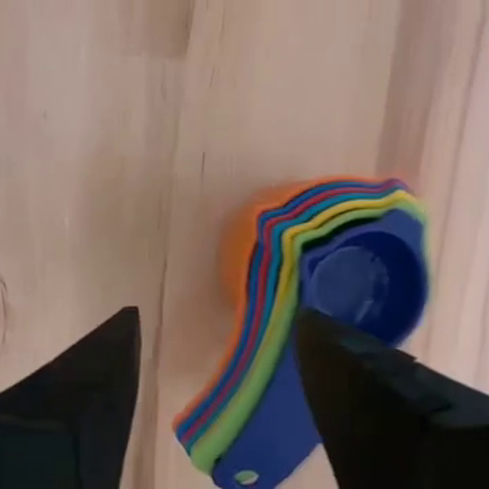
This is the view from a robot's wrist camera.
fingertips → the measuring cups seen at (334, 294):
8.5 centimeters
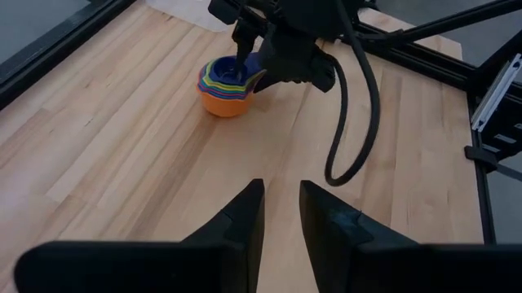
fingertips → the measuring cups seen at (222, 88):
29.1 centimeters
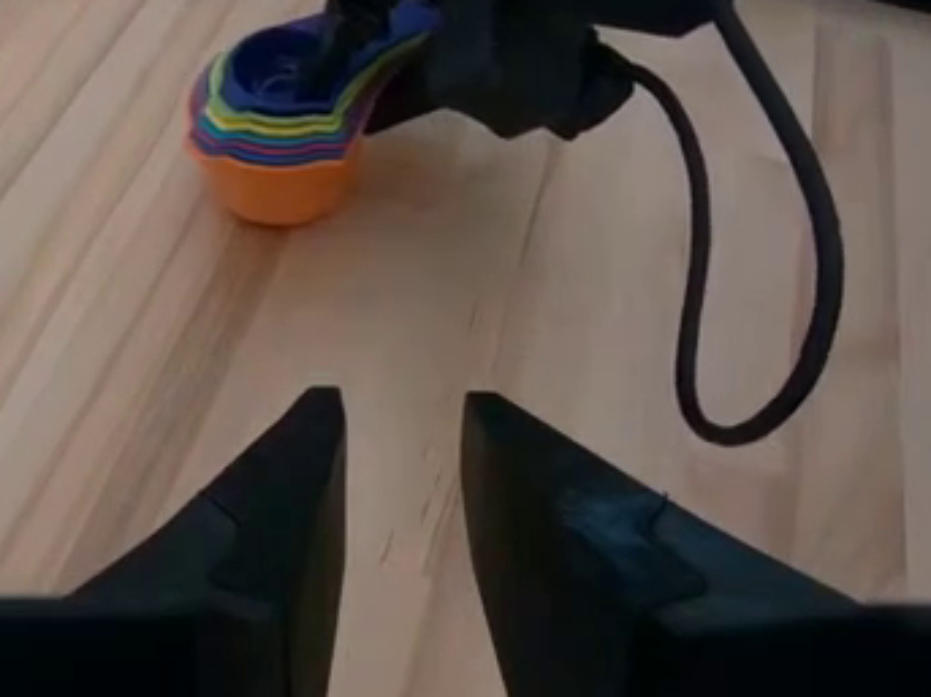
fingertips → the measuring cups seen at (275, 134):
29.1 centimeters
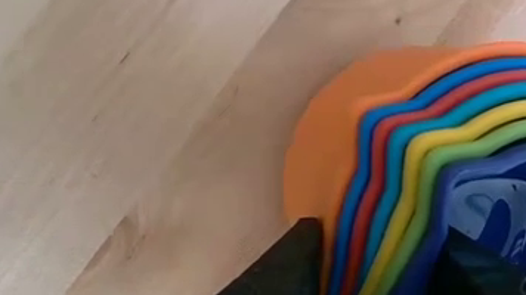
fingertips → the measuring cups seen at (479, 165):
3.4 centimeters
